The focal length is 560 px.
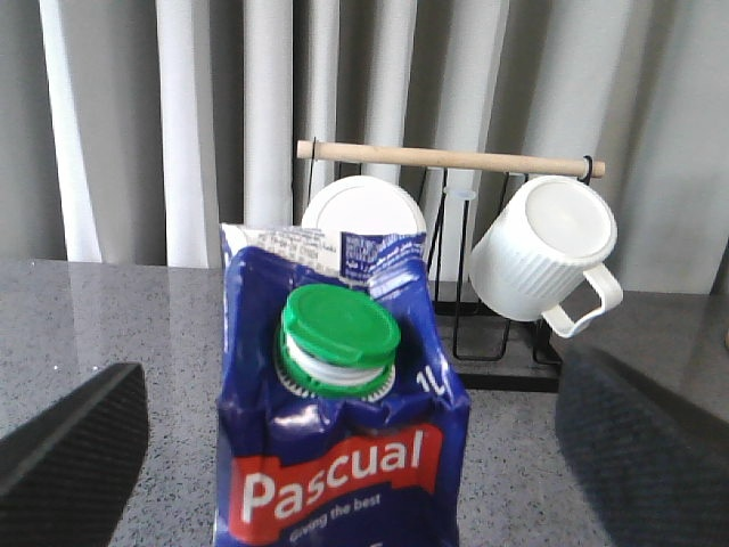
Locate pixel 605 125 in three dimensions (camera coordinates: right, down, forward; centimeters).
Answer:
(24.9, -12.7, 58.2)

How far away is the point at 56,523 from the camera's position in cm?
6.9

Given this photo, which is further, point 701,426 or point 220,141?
point 220,141

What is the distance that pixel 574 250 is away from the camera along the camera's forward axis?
0.381 metres

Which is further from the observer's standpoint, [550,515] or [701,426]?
[550,515]

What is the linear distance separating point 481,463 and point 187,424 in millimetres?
200

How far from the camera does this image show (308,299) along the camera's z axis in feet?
0.473

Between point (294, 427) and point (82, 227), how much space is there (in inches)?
21.64

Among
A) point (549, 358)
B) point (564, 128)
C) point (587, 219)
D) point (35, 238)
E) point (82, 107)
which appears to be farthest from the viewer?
point (35, 238)

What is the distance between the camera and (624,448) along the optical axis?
0.260 feet

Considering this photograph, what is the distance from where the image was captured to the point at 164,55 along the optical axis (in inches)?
21.16

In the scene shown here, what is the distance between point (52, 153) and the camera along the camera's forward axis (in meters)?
0.611

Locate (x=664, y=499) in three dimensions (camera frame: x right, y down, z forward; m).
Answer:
(0.038, 0.032, 0.071)

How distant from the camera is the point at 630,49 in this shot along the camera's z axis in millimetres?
564

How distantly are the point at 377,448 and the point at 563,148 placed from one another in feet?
1.705

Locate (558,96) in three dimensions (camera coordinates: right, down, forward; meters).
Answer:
(0.199, -0.156, 0.577)

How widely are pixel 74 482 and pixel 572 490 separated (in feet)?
1.155

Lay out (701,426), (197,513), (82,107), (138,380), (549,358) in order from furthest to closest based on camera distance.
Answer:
(82,107), (549,358), (197,513), (138,380), (701,426)

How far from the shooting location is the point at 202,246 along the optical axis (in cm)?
60.8

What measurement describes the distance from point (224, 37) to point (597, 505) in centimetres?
56.2

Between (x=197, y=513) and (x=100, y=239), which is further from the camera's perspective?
(x=100, y=239)

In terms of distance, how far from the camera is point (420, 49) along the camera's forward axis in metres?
0.562

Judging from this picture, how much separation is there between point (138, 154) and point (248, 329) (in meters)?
0.517
